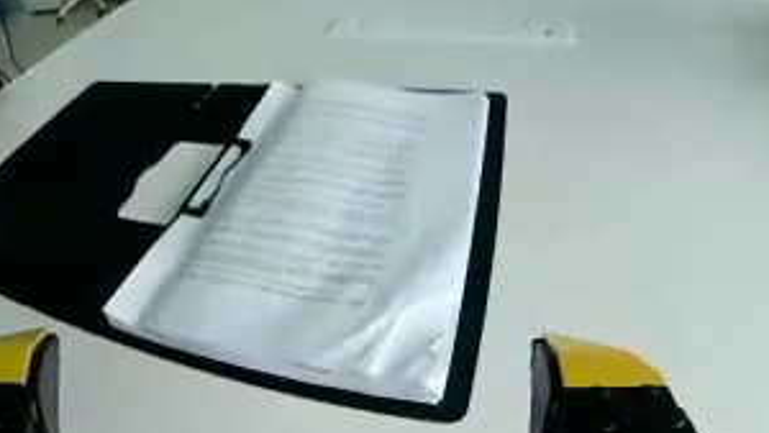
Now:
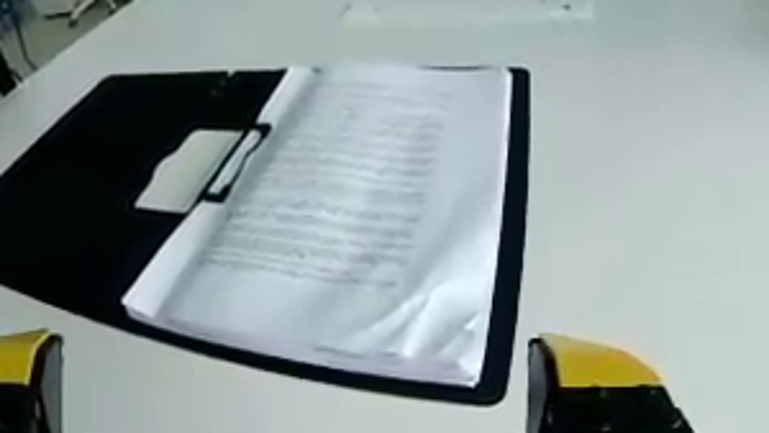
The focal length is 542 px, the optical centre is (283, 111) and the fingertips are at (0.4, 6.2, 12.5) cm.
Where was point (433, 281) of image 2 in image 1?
[401, 302]
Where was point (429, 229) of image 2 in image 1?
[400, 250]
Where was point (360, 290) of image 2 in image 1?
[332, 308]
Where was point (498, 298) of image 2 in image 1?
[463, 321]
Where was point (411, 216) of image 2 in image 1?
[383, 237]
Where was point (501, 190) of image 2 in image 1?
[472, 214]
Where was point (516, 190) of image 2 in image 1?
[487, 215]
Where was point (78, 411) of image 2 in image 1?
[62, 415]
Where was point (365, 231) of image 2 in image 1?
[338, 251]
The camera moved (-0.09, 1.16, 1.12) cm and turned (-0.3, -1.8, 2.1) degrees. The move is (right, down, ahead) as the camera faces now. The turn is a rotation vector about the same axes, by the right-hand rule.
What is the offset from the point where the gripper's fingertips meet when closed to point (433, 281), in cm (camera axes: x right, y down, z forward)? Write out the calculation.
Same point in image 1: (401, 302)
Lens distortion: too large to triangulate
Depth by eye ≈ 27.4 cm
Right of the camera ≈ 8.1 cm
Down from the camera ≈ 9.2 cm
Offset = (right, down, depth) - fingertips = (8.1, 9.2, 27.4) - (0.4, 6.2, 12.5) = (7.7, 3.0, 14.9) cm
Is that point where the fingertips would close? no
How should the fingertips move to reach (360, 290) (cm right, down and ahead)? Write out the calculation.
Same point in image 1: (332, 308)
Lens distortion: too large to triangulate
Depth by eye ≈ 28.3 cm
Right of the camera ≈ 4.2 cm
Down from the camera ≈ 9.8 cm
Offset = (right, down, depth) - fingertips = (4.2, 9.8, 28.3) - (0.4, 6.2, 12.5) = (3.8, 3.6, 15.8) cm
Is that point where the fingertips would close? no
